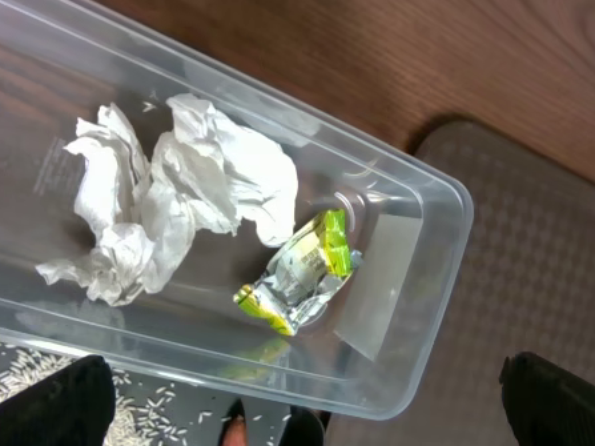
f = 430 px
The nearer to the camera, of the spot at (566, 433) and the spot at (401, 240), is the spot at (566, 433).
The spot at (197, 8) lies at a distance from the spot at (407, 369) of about 248 millimeters.
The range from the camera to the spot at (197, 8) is 272 millimeters.
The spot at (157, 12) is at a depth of 265 millimeters.
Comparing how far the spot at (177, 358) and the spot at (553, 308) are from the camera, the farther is the spot at (553, 308).
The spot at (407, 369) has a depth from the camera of 226 millimeters.
